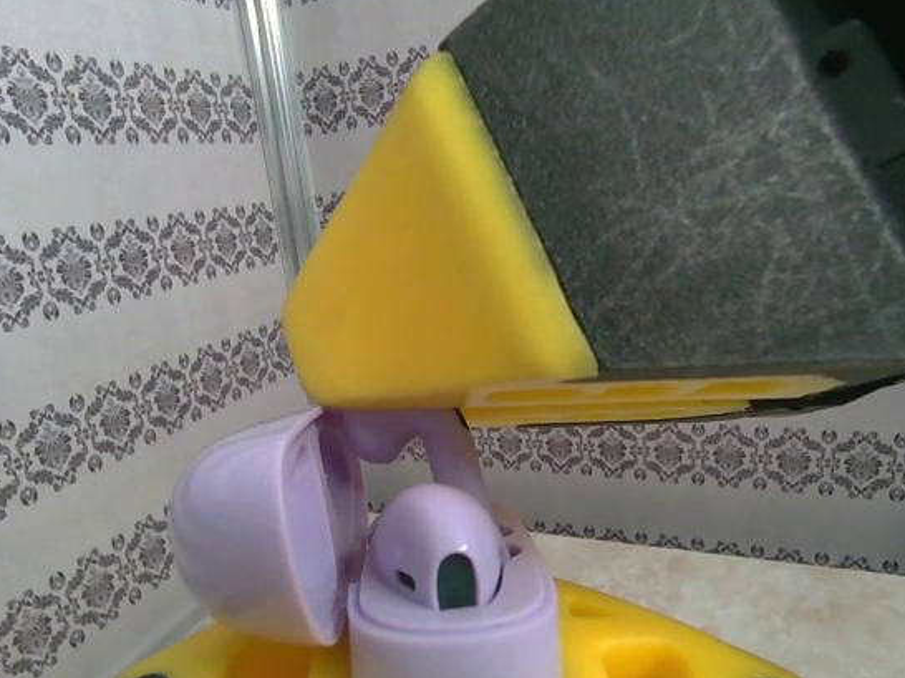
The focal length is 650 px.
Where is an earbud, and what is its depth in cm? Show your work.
Pixel: (438, 549)
Endpoints: (379, 522), (502, 571)
Size in the image = sqrt((502 - 379)^2 + (571 - 522)^2) = 132 px
Physical size: about 1.3 cm
Depth = focal length * physical size / size in the image = 650 * 1.3 / 132 = 6.4 cm
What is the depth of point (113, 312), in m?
0.57
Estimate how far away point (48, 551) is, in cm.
51.9
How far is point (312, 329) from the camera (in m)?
0.08
